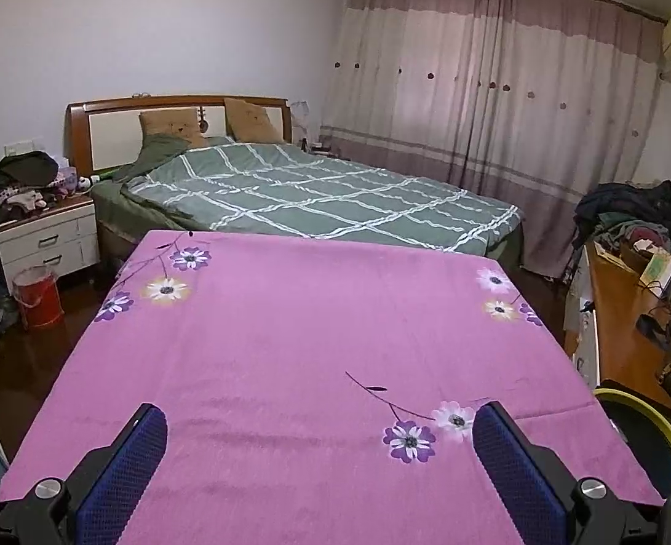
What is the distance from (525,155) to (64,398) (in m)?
3.179

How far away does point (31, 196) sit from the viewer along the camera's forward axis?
4.426 feet

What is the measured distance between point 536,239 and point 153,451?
3161 millimetres

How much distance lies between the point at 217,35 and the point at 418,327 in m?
2.747

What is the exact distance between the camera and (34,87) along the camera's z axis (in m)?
1.409

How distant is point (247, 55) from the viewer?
2581 millimetres

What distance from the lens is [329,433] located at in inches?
11.59

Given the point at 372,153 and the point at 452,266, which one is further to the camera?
the point at 372,153

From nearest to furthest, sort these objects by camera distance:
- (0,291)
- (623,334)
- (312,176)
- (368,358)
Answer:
(368,358) → (623,334) → (0,291) → (312,176)

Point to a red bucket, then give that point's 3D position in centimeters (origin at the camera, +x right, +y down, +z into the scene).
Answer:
(40,297), at (-134.7, 8.3, 134.9)

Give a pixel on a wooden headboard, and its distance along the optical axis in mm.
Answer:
[176, 101], 2205 mm

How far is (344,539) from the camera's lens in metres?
0.206

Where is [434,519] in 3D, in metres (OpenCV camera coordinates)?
(0.075, 0.176, 0.226)

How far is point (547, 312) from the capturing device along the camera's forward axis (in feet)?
7.443

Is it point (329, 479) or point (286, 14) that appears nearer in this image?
point (329, 479)

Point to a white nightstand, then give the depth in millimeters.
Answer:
[47, 240], 1464 millimeters

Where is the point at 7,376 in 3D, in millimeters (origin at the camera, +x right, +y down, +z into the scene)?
(-1362, 398, 1090)

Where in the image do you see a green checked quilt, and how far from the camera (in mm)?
[318,194], 1774 mm

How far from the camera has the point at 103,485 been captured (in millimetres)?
63

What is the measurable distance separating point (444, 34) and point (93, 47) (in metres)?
2.696

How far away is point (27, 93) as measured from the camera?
4.553 feet
